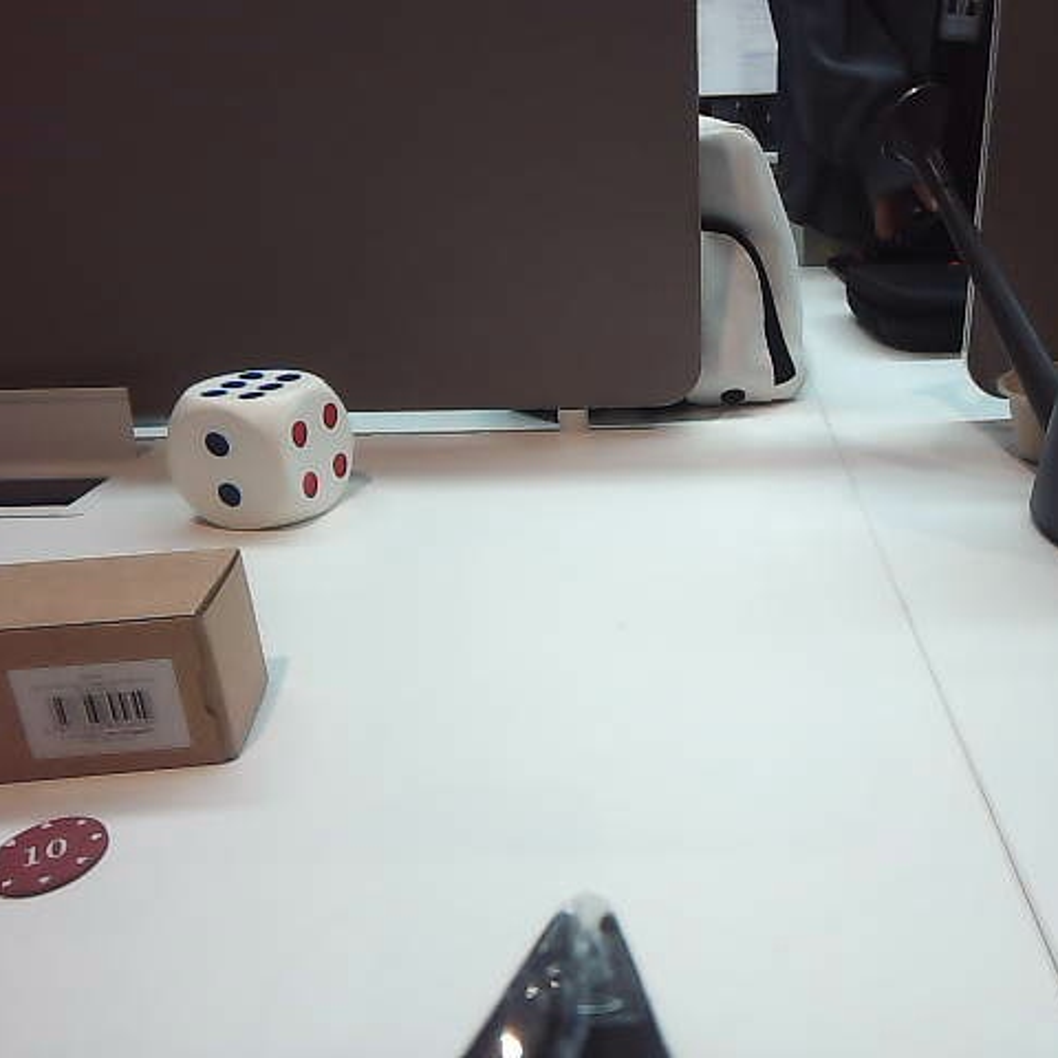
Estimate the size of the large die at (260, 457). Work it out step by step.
Actual size ~ 10.4 cm
Endpoints: (260, 369), (260, 527)
Apparent size = 527 - 369 = 158 px
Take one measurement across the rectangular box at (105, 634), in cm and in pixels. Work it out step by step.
Actual size ~ 8.8 cm
Endpoints: (99, 559), (117, 770)
Apparent size = sqrt((117 - 99)**2 + (770 - 559)**2) = 212 px
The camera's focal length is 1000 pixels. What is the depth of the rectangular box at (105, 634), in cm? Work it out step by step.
Distance from the camera = focal length * actual size / apparent size = 1000 * 8.8 / 212 = 41.5 cm
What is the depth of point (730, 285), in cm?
78.3
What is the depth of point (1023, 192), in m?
0.689
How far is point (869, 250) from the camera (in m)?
1.121
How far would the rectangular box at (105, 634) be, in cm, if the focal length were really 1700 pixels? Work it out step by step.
Distance from the camera = focal length * actual size / apparent size = 1700 * 8.8 / 212 = 70.6 cm
